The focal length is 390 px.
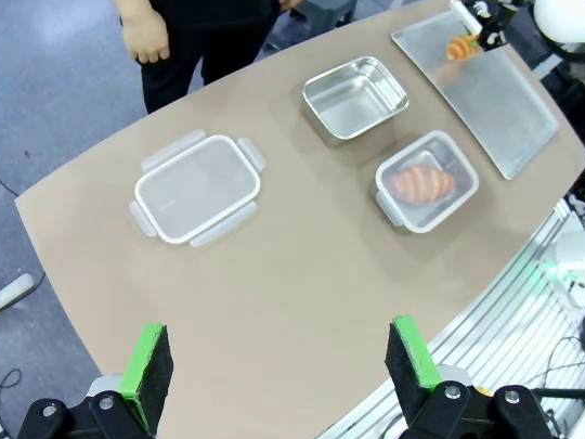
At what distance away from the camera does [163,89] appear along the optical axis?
1003mm

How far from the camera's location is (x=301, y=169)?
0.666 metres

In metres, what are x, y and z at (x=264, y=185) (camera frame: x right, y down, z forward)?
(-0.045, -0.055, 0.646)

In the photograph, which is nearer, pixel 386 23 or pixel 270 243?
pixel 270 243

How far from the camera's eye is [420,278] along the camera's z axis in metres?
0.656

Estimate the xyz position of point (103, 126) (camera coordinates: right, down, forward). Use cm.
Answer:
(-82.1, -40.8, 154.5)

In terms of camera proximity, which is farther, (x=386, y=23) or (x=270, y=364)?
(x=386, y=23)

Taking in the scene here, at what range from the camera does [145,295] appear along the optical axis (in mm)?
562

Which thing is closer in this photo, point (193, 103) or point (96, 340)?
point (96, 340)

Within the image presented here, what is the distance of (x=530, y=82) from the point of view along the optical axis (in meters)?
0.870

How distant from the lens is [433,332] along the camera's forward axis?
63.6cm

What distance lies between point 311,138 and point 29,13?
6.606 ft

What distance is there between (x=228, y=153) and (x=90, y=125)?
1.220m

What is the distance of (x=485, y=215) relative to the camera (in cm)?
72.1

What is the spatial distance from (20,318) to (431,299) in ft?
4.844

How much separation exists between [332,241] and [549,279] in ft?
2.184

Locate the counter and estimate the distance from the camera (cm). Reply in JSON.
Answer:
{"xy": [290, 282], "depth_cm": 60.9}

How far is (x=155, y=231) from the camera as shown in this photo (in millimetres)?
584
